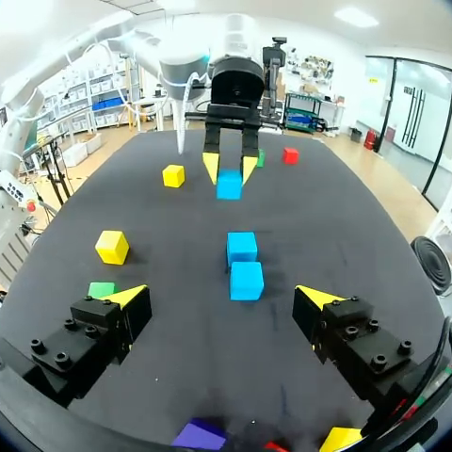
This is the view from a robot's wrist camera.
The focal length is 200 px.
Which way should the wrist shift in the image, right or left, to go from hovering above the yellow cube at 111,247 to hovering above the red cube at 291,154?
Right

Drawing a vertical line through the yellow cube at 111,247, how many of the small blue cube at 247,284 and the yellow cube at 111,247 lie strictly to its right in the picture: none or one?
One

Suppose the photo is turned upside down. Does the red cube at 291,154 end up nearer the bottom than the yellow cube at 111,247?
Yes

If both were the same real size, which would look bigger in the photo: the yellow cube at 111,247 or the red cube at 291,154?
The yellow cube

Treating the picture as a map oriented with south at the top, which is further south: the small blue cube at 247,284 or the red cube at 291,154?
The red cube

